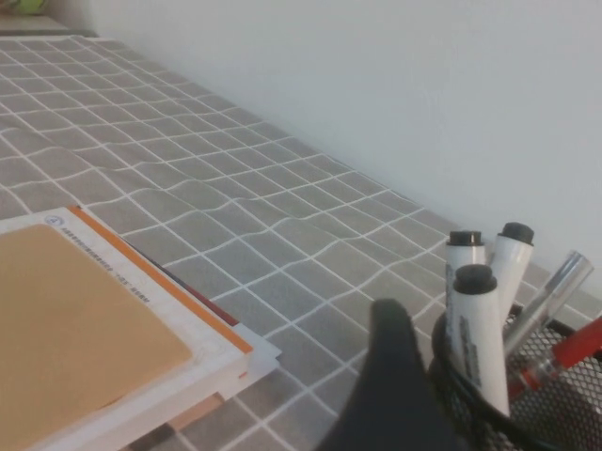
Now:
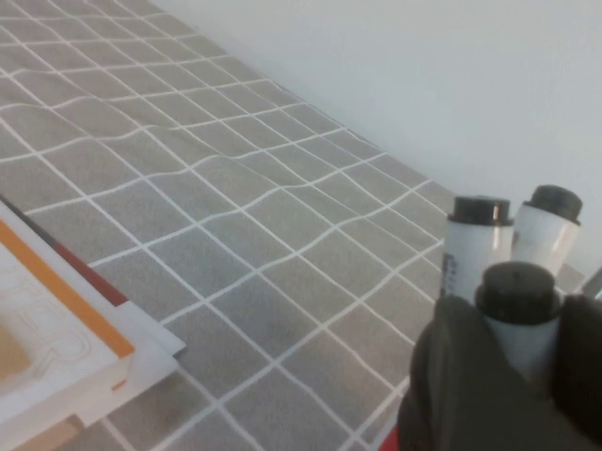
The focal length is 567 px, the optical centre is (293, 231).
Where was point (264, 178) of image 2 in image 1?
[327, 233]
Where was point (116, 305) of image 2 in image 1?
[232, 325]
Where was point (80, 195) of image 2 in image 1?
[196, 252]
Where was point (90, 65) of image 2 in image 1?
[187, 154]
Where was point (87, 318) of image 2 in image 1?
[220, 330]
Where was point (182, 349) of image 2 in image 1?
[280, 354]
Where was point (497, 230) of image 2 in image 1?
[474, 248]
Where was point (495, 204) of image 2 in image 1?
[472, 234]
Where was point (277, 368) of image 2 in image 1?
[347, 368]
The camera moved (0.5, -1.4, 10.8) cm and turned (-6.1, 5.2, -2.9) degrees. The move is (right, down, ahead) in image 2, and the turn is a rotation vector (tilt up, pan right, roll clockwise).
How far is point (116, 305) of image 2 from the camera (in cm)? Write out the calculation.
Same point in image 1: (232, 325)
Lens distortion: small
With the camera's turn undone = (232, 325) rotated by (6.1, -5.2, 2.9) degrees = (177, 260)
Disparity in x = 177 - 116 = 61 px
Pixels from centre = 177 - 293 = -116 px
Depth = (focal length · move right - pixels from centre · move ahead) / disparity = (567 · 0.5 - (-116) · 10.8) / 61 = (283.5 - (-1252.8)) / 61 = 1536.3 / 61 = 25.2 cm
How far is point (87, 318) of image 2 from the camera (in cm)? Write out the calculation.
Same point in image 1: (220, 330)
Lens distortion: small
With the camera's turn undone = (220, 330) rotated by (6.1, -5.2, 2.9) degrees = (165, 265)
Disparity in x = 165 - 87 = 78 px
Pixels from centre = 165 - 293 = -128 px
Depth = (focal length · move right - pixels from centre · move ahead) / disparity = (567 · 0.5 - (-128) · 10.8) / 78 = (283.5 - (-1382.4)) / 78 = 1665.9 / 78 = 21.4 cm
